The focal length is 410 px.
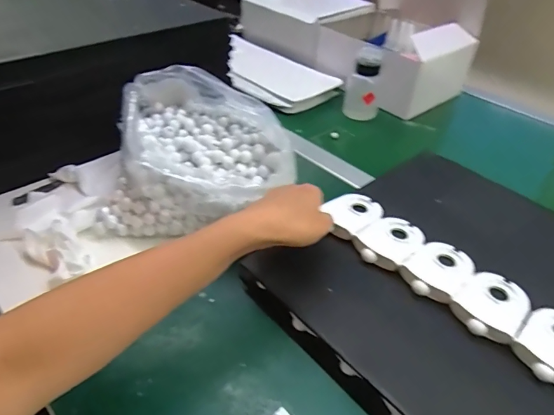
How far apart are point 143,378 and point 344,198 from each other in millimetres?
302

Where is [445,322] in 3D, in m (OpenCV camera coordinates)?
(0.161, 0.110, 0.395)

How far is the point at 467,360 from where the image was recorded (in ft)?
1.210

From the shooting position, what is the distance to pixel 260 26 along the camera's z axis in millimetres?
931

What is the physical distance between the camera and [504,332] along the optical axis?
1.233ft

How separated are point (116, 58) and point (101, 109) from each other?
0.235 ft

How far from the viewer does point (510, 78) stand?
52.27 inches

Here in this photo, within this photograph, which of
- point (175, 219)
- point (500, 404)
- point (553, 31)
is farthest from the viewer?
point (553, 31)

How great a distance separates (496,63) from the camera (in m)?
1.308

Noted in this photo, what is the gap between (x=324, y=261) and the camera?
451 millimetres

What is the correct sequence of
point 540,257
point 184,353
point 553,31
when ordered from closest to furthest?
point 184,353 < point 540,257 < point 553,31

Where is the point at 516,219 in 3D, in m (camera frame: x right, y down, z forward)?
(0.326, 0.017, 0.562)

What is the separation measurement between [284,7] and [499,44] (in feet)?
2.259

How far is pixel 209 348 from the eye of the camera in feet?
1.318

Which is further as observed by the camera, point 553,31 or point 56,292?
point 553,31

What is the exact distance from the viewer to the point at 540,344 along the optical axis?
0.370 metres

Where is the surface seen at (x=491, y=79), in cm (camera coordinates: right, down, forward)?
(68.4, -40.9, 131.9)

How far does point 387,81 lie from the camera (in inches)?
28.73

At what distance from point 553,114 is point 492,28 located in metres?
0.354

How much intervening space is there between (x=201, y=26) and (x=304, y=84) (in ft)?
1.129

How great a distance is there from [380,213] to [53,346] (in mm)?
371

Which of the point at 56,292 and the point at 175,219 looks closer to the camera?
the point at 56,292
